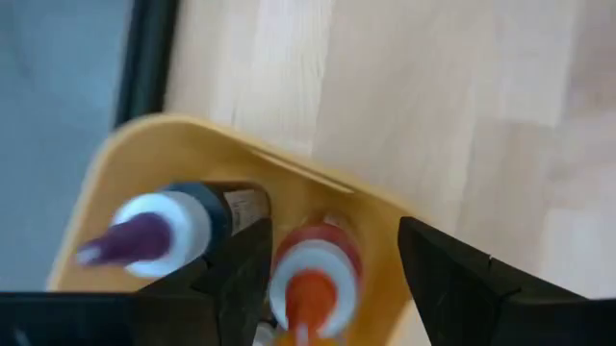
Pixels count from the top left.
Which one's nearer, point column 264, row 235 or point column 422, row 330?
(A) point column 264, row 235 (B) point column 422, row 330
A
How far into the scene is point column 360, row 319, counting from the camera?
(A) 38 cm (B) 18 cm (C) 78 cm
B
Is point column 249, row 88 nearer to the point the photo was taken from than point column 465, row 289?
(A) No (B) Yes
A
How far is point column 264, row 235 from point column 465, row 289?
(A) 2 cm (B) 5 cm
B
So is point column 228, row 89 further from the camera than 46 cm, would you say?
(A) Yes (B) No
B
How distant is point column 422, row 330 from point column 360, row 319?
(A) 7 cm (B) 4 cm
B
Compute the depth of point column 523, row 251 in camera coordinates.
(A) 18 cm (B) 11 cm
A
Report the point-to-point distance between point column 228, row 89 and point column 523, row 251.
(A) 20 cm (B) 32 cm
A
